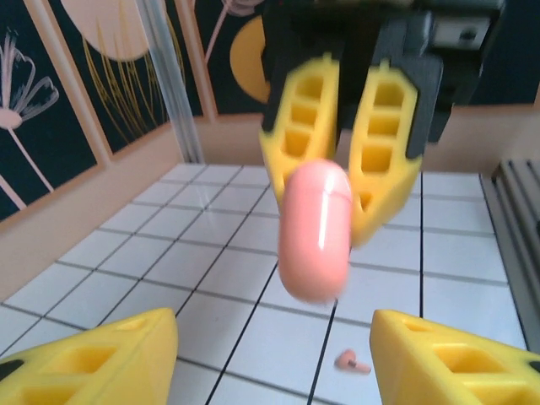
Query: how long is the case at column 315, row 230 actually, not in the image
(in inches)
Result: ~1.7 in
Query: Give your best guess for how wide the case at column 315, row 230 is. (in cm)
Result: ~2.2 cm
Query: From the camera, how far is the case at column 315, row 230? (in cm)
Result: ~9.4 cm
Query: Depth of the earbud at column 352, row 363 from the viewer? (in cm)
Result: ~34.9 cm
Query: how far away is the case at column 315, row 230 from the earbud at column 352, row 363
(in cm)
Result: ~31.1 cm
